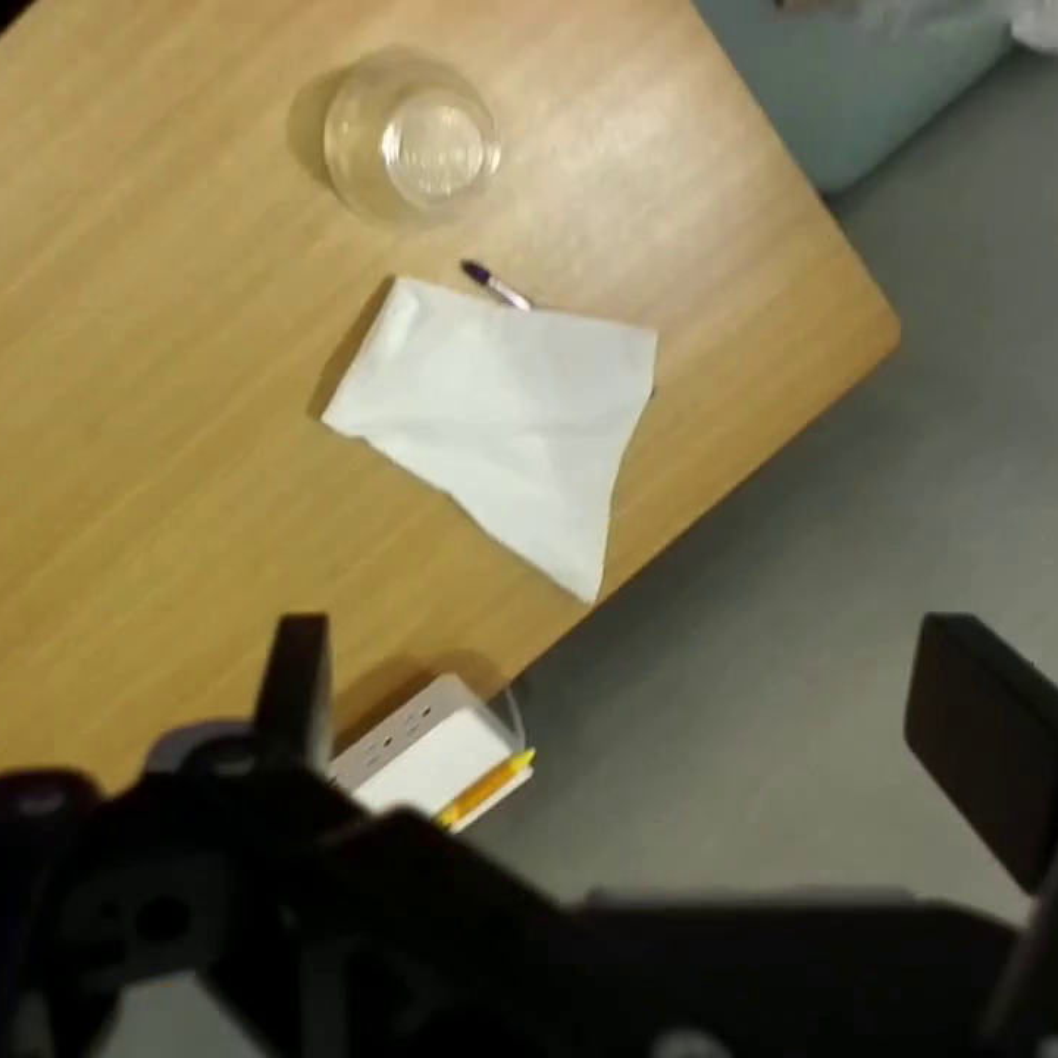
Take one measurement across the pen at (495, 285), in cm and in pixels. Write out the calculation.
Physical size ≈ 4.9 cm
Endpoints: (461, 260), (529, 310)
Apparent size = √((529 - 461)² + (310 - 260)²) = 84 px
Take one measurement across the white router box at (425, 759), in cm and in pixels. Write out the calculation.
Physical size ≈ 6.1 cm
Endpoints: (391, 715), (455, 798)
Apparent size = √((455 - 391)² + (798 - 715)²) = 105 px
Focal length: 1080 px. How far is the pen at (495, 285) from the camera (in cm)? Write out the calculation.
Distance = focal length × physical size / apparent size = 1080 × 4.9 / 84 = 63.0 cm
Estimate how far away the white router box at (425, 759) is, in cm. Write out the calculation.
Distance = focal length × physical size / apparent size = 1080 × 6.1 / 105 = 62.7 cm
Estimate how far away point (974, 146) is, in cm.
90.1
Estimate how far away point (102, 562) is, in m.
0.637
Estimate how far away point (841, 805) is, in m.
0.602
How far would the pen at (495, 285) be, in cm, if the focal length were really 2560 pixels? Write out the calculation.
Distance = focal length × physical size / apparent size = 2560 × 4.9 / 84 = 149.3 cm
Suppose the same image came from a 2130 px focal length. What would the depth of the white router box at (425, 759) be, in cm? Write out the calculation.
Distance = focal length × physical size / apparent size = 2130 × 6.1 / 105 = 123.7 cm
